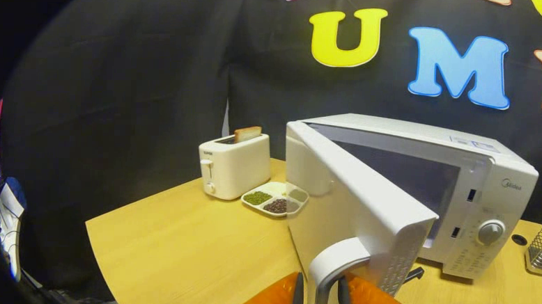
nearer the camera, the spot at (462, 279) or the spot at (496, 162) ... spot at (496, 162)
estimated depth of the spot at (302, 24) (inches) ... 33
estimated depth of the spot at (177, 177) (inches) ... 43
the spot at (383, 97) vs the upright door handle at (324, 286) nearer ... upright door handle at (324, 286)
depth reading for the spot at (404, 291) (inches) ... 9
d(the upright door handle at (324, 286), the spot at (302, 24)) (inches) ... 41
